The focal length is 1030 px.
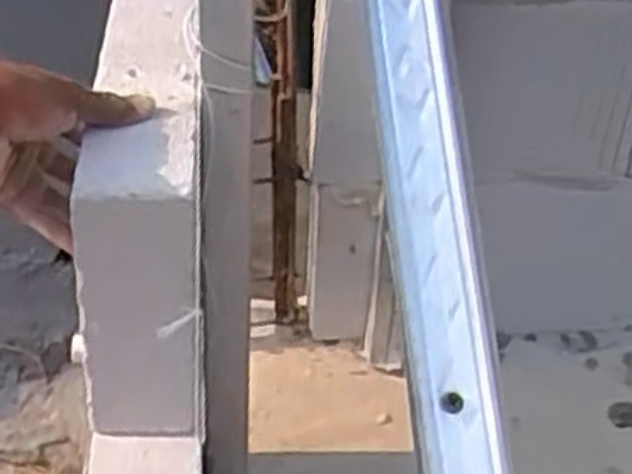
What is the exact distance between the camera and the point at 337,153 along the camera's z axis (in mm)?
987

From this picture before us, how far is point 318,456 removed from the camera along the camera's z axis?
0.98 meters

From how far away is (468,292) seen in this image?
38.5 cm

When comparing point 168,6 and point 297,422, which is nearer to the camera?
point 168,6

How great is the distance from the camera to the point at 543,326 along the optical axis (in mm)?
1100

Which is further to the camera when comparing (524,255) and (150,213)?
(524,255)

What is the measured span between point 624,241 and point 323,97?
13.42 inches

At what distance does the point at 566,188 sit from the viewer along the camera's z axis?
100.9cm

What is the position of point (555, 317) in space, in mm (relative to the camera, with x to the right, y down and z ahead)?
(252, 84, 1097)

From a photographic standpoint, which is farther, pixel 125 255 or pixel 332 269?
pixel 332 269

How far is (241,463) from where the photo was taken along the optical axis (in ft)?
2.97

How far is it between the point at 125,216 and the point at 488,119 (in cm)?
46.7

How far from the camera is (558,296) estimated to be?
1086 millimetres

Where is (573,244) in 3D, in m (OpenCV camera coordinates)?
(0.260, 0.008, 1.050)

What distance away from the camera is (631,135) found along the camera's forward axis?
38.28 inches

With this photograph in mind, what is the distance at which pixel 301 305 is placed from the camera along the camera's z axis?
3.714 ft

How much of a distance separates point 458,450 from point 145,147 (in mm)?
333

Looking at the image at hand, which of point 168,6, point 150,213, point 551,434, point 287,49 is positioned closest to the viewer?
point 150,213

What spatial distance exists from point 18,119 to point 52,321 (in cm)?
106.5

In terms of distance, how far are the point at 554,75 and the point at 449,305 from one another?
1.964 ft

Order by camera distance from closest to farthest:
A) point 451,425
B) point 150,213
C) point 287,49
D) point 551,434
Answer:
point 451,425
point 150,213
point 287,49
point 551,434

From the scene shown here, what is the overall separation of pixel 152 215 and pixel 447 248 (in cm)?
25.9

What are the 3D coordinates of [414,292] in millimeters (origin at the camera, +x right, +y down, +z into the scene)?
(36, 21, 386)
